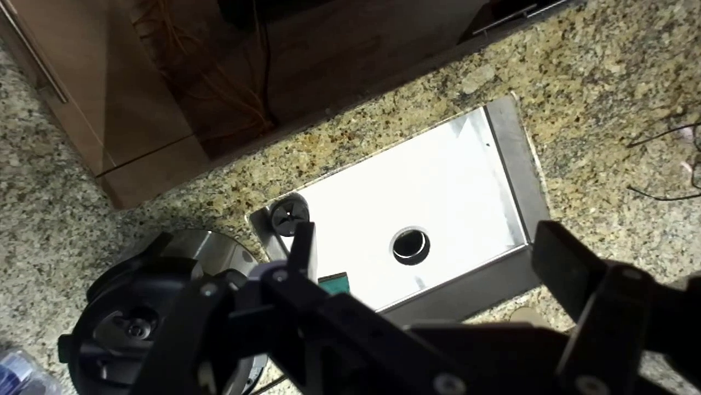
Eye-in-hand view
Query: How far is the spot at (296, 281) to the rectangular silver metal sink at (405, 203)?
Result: roughly 80.7 cm
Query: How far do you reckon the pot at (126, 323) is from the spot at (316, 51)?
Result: roughly 116.6 cm
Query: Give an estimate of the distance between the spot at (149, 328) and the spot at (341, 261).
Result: roughly 51.3 cm
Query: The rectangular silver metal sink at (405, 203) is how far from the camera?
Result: roughly 90.9 cm
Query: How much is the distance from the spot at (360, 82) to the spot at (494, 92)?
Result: roughly 81.9 cm
